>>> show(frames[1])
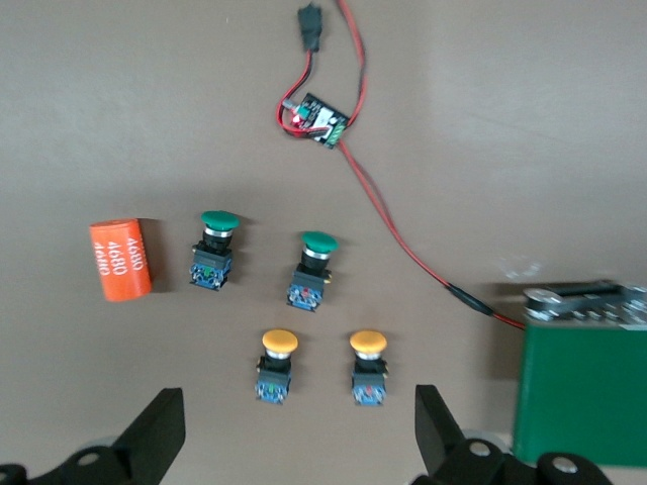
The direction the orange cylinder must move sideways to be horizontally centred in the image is right.
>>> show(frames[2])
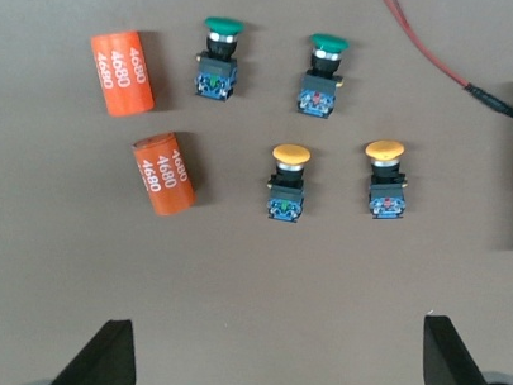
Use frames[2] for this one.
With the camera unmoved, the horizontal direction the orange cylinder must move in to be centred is right.
